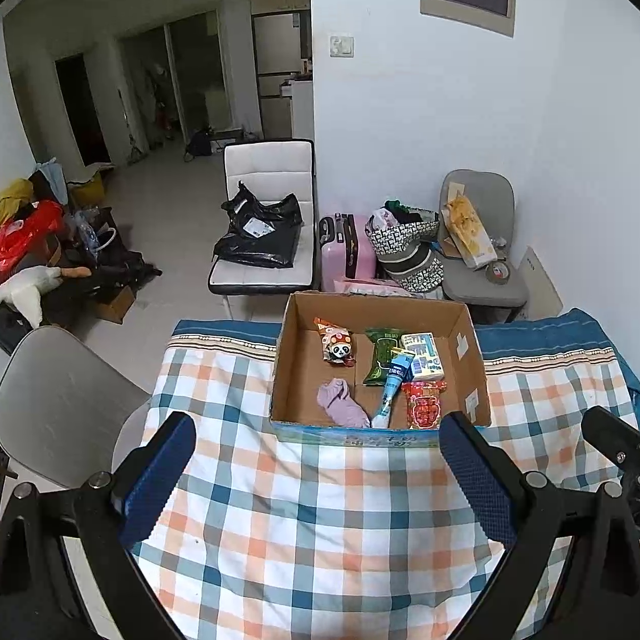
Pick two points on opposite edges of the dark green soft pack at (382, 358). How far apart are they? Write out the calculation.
Actual span: about 11.0 cm
Opposite edges: (382, 386), (384, 328)
Span in pixels = sqrt((384 - 382)^2 + (386 - 328)^2) = 58 px
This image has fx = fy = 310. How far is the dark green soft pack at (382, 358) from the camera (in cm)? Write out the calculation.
Depth = focal length * actual span / span in pixels = 310 * 11.0 / 58 = 58.8 cm
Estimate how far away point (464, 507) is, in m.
0.40
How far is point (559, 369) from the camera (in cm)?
53.4
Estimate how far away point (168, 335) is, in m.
1.57
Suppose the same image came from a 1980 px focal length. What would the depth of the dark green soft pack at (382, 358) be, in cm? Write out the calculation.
Depth = focal length * actual span / span in pixels = 1980 * 11.0 / 58 = 375.5 cm
